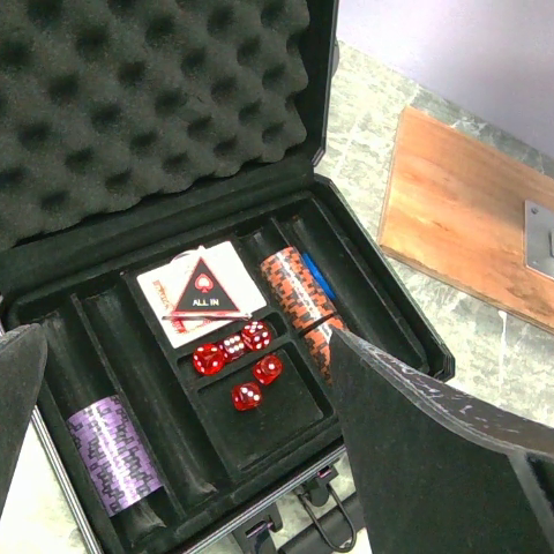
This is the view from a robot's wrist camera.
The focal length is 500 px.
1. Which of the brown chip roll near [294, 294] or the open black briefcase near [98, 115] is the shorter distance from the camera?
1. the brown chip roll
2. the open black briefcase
2
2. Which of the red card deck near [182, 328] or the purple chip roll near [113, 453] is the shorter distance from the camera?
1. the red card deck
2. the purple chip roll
2
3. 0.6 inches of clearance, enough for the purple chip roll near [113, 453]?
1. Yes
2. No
2
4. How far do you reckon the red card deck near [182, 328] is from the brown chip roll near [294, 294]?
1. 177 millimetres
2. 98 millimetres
2
